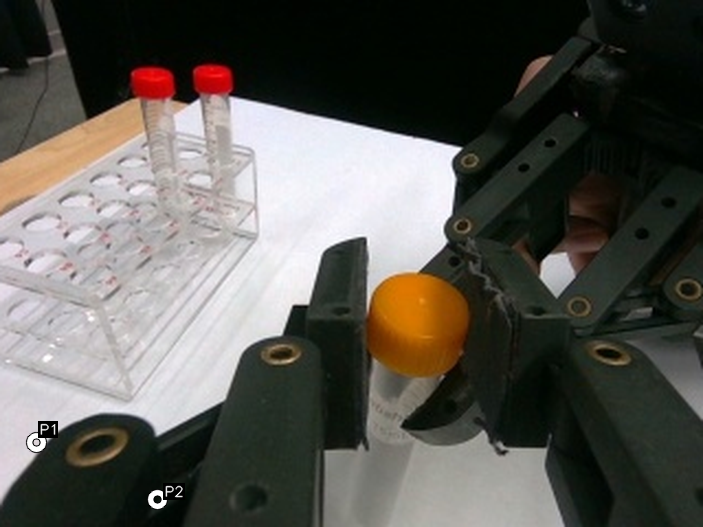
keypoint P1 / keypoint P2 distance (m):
0.217
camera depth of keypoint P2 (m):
0.063
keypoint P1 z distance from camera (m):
0.233
